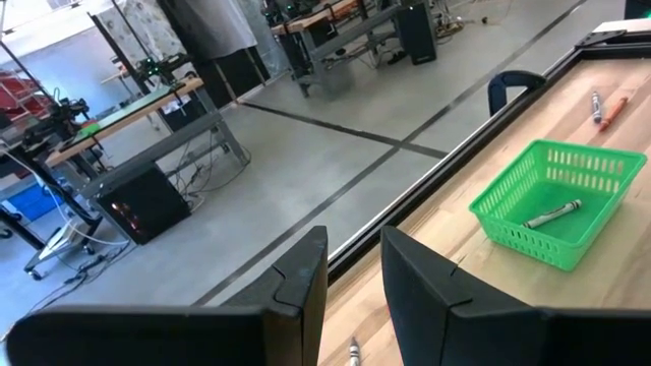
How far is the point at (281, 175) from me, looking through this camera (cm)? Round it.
About 271 centimetres.

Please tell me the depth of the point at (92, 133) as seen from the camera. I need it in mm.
It's 2357 millimetres away.

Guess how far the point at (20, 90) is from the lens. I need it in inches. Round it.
The point at (20, 90) sits about 111 inches away.

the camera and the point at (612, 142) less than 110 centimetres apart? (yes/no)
yes

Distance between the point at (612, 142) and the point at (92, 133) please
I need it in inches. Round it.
I get 112 inches.

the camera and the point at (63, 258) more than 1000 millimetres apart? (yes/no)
yes

